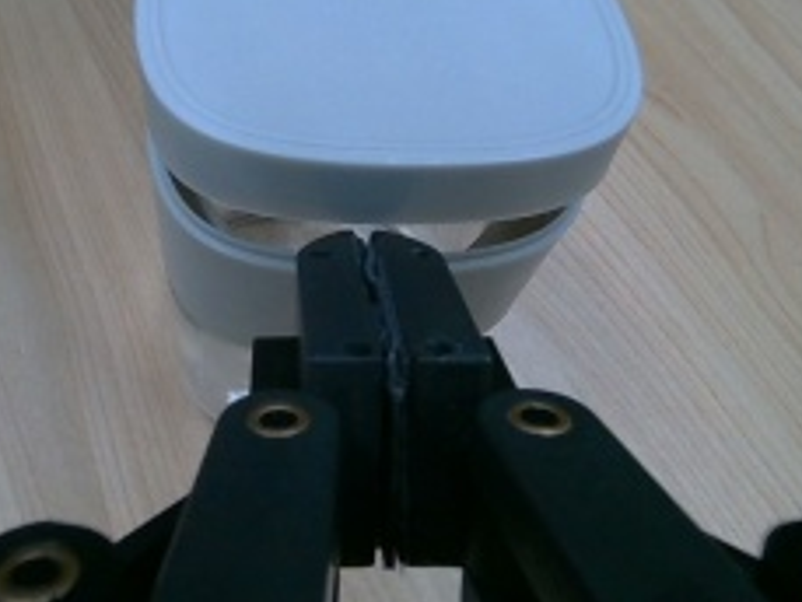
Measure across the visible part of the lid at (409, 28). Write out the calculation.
Physical span ≈ 8.1 cm
Edge pixels: (138, 28), (625, 28)
Span in the image = 625 − 138 = 487 px
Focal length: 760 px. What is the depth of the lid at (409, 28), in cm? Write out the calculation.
Distance = focal length × physical span / span in the image = 760 × 8.1 / 487 = 12.6 cm
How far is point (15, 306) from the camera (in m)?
0.215
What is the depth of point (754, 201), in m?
0.256
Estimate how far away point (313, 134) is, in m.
0.113
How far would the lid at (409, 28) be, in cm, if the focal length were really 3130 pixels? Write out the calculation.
Distance = focal length × physical span / span in the image = 3130 × 8.1 / 487 = 52.1 cm
